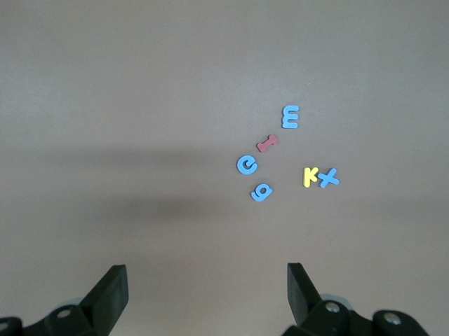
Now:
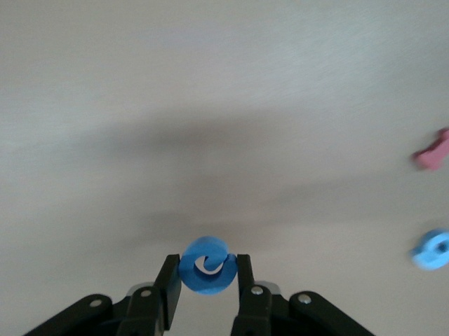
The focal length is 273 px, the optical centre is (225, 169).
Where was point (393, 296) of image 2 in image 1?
[248, 212]
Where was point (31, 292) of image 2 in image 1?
[56, 178]
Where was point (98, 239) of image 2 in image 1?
[104, 154]
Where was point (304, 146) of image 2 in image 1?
[216, 127]
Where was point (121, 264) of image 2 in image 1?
[113, 171]
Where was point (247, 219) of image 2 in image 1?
[183, 158]
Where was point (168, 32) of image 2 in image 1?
[165, 63]
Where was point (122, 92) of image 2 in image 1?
[137, 83]
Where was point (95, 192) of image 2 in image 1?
[110, 129]
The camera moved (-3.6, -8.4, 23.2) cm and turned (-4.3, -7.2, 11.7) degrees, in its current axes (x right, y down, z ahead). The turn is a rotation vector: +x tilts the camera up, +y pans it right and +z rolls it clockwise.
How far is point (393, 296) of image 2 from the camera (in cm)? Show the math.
Match in image 1: (248, 212)
Lens distortion: small
With the camera's turn undone = (248, 212) rotated by (4.3, 7.2, -11.7) degrees = (289, 183)
Shift in y = 183 - 296 = -113 px
Pixels from centre = 183 - 169 = 14 px
Depth = (focal length * move down - pixels from centre * move ahead) / shift = (273 * (-8.4) - 14 * 23.2) / (-113) = (-2293.2 - 324.8) / (-113) = -2618 / (-113) = 23.2 cm
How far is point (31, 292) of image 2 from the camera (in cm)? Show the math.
Match in image 1: (56, 178)
Lens distortion: small
With the camera's turn undone = (56, 178) rotated by (4.3, 7.2, -11.7) degrees = (103, 186)
Shift in y = 186 - 292 = -106 px
Pixels from centre = 186 - 169 = 17 px
Depth = (focal length * move down - pixels from centre * move ahead) / shift = (273 * (-8.4) - 17 * 23.2) / (-106) = (-2293.2 - 394.4) / (-106) = -2687.6 / (-106) = 25.4 cm
